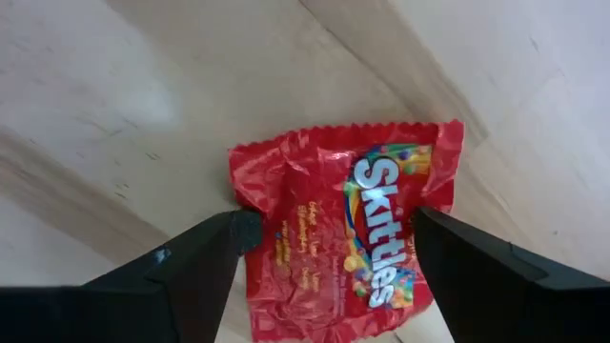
fingertips to the red wrapper at pixel x=335, y=182 (cm): 2.2
